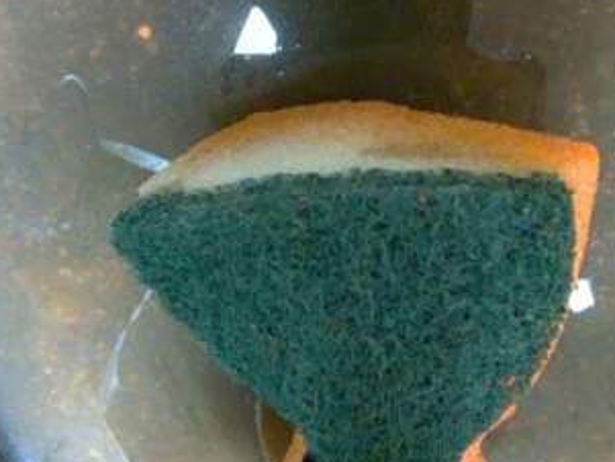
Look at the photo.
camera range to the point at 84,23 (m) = 0.10
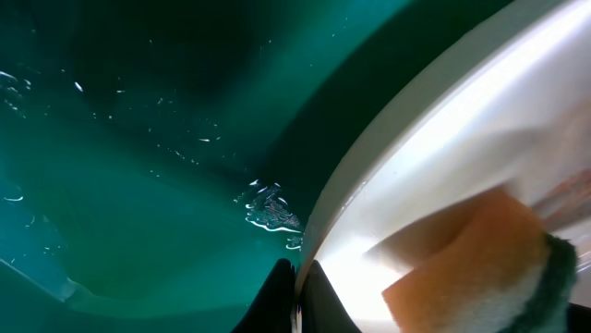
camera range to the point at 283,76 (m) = 0.07
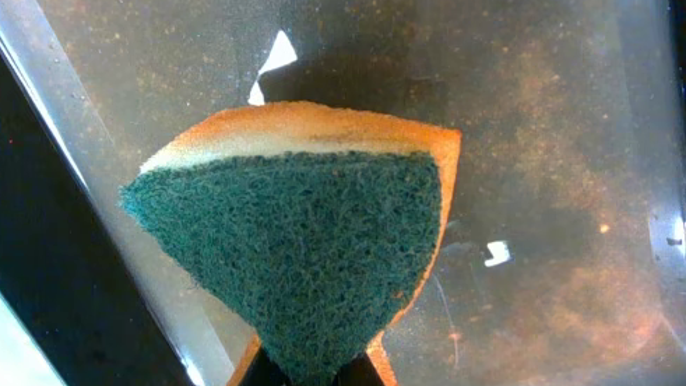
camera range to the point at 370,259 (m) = 0.07
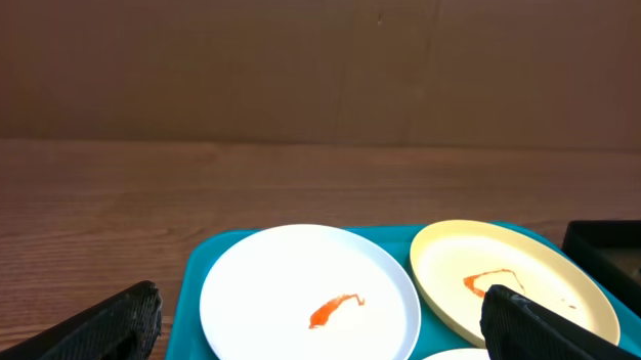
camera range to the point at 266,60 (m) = 0.55
